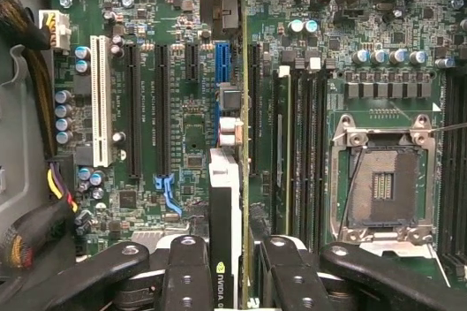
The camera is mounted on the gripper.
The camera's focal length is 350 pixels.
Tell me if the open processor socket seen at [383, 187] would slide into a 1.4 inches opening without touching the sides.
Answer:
no
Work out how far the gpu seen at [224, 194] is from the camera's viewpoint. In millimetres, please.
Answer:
123 millimetres
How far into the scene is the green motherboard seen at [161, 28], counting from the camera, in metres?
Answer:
0.236 metres
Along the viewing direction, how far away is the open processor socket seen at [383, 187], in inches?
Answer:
9.7 inches
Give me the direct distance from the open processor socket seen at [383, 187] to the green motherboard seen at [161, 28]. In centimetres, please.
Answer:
19.2 centimetres
